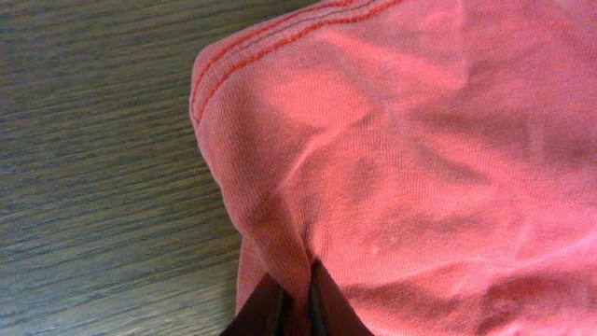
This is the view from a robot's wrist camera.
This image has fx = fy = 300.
Please tell me whether point column 115, row 189 or point column 569, row 229 is farther from the camera. Answer: point column 569, row 229
Please tell me whether point column 503, row 288 or point column 145, row 303 is farther from the camera. Answer: point column 503, row 288
Find the real distance, not the image one, between point column 115, row 189 and point column 453, row 250. Use mm. Answer: 121
Roughly how far is point column 528, row 109 from point column 503, row 288 in the actual scene? Use mm. Answer: 73
